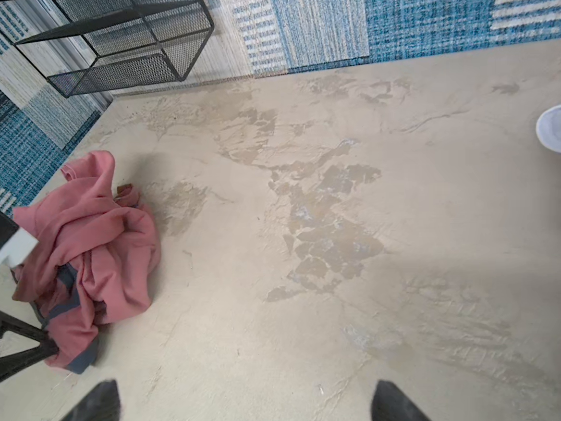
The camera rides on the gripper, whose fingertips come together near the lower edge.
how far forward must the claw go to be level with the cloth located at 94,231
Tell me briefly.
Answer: 244 mm.
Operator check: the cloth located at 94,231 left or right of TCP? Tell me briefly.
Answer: From what I can see, left.
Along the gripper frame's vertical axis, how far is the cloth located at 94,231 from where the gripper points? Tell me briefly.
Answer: Go 80 mm down.
